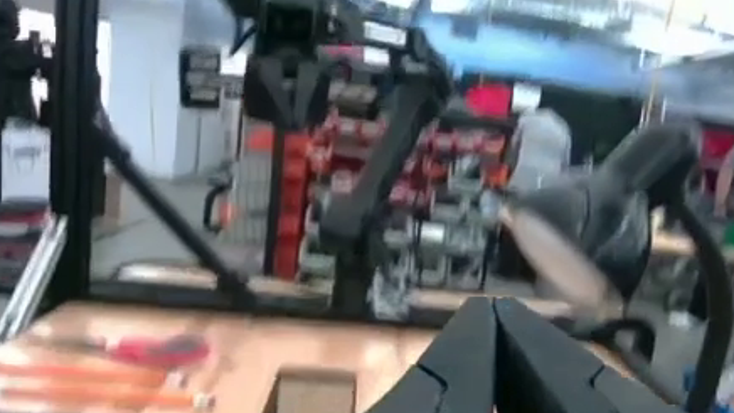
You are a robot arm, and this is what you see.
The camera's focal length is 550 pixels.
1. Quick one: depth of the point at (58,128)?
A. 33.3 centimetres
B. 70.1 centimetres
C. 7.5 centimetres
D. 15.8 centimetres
B
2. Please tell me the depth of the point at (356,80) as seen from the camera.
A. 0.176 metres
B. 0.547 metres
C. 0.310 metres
B
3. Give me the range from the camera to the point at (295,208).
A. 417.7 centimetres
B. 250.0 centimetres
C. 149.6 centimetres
B
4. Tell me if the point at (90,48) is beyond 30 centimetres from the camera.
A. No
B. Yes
B
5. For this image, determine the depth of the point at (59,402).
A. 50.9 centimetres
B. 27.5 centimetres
A
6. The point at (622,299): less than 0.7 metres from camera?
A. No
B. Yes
B
